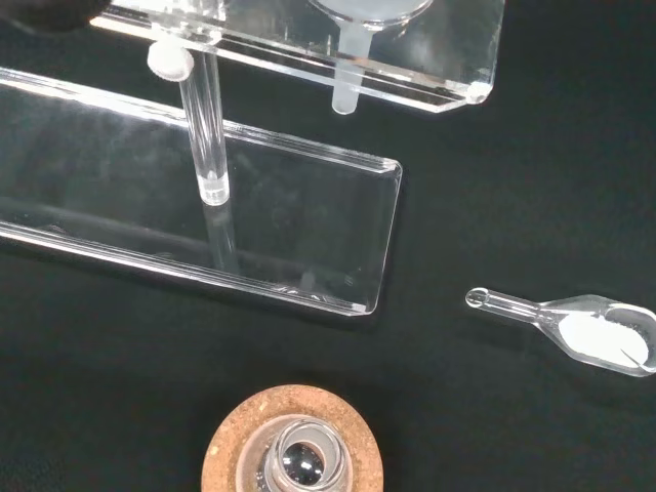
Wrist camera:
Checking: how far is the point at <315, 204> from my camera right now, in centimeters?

approx. 35 centimeters

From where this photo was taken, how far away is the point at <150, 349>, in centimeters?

approx. 31 centimeters

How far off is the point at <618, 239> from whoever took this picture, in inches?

approx. 14 inches

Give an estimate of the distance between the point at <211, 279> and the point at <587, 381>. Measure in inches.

approx. 8 inches

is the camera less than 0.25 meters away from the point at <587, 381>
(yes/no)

no

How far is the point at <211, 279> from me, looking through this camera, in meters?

approx. 0.33 meters

